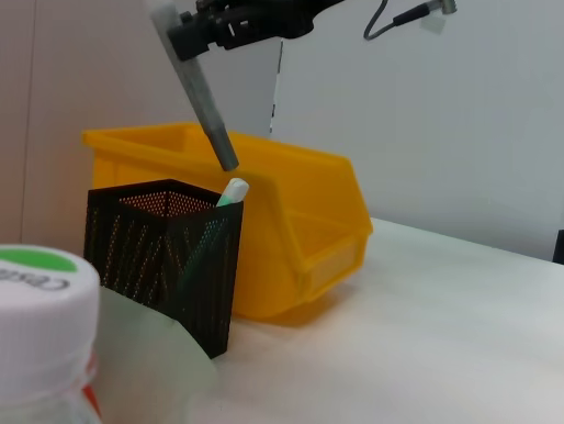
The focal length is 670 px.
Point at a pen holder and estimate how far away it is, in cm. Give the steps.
Location: (166, 252)
Endpoints: (85, 256), (235, 274)
Span in pixels = √((235 - 85)² + (274 - 256)²) = 151 px
Actual span ≈ 9.6 cm
Distance from the camera = focal length · actual span / span in pixels = 670 · 9.6 / 151 = 42.6 cm
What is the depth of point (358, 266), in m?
0.592
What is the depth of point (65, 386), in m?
0.118
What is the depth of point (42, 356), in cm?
11.2
